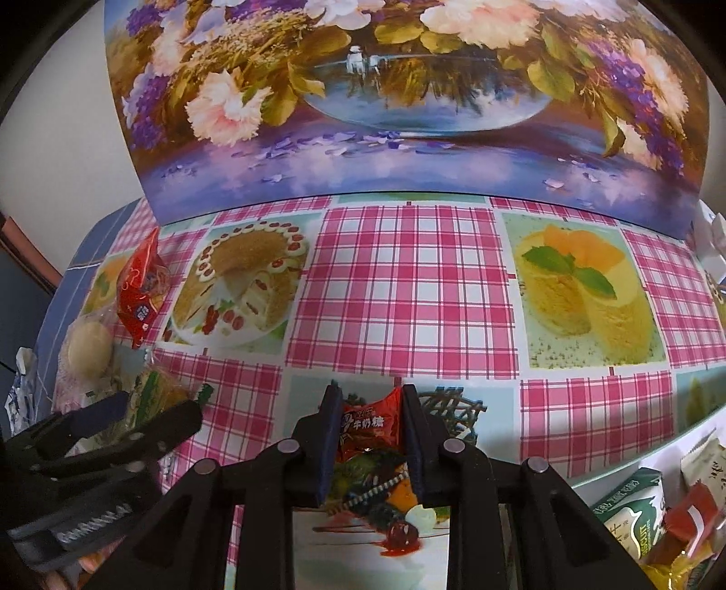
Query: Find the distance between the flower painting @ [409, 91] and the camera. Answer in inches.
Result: Roughly 5.3 inches.
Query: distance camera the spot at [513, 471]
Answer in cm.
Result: Maybe 6.8 centimetres.
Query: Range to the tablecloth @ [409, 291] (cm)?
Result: 15.3 centimetres or so.
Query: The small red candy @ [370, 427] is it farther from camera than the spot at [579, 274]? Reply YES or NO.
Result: NO
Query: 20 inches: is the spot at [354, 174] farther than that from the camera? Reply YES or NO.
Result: NO
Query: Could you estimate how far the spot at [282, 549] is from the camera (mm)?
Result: 42 millimetres.
